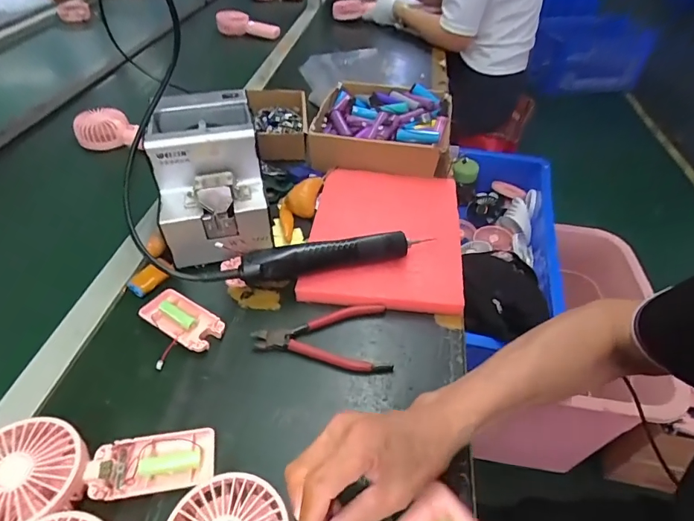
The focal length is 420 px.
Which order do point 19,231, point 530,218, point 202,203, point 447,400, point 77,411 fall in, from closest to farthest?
point 447,400, point 77,411, point 202,203, point 19,231, point 530,218

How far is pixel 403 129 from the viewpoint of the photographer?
26.10 inches

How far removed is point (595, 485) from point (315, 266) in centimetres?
89.8

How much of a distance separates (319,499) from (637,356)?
0.996 feet

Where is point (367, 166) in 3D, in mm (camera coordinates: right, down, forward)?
(32, -147, 662)

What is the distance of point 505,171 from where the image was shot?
3.293 feet

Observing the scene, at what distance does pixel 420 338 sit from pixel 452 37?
2.722ft

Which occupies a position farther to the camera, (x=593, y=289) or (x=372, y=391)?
(x=593, y=289)

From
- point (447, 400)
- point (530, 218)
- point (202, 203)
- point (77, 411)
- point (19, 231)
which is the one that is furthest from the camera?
point (530, 218)

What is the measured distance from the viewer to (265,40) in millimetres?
1128

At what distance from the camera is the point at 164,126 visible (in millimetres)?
539

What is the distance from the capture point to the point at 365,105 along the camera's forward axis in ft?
2.366

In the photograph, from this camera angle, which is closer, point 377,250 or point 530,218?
point 377,250

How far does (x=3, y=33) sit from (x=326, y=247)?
126.3 cm

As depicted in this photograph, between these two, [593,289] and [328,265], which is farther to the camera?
[593,289]

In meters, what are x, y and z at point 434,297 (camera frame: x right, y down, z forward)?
(0.100, 0.042, 0.484)

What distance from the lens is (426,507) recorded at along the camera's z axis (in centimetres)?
28.5

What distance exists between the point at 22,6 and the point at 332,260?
128.7 cm

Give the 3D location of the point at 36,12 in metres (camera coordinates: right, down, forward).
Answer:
(-0.844, -0.676, 1.154)

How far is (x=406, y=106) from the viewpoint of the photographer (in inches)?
27.77

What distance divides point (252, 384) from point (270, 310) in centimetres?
9.2

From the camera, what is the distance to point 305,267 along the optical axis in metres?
0.489

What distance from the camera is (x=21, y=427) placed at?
1.147 ft
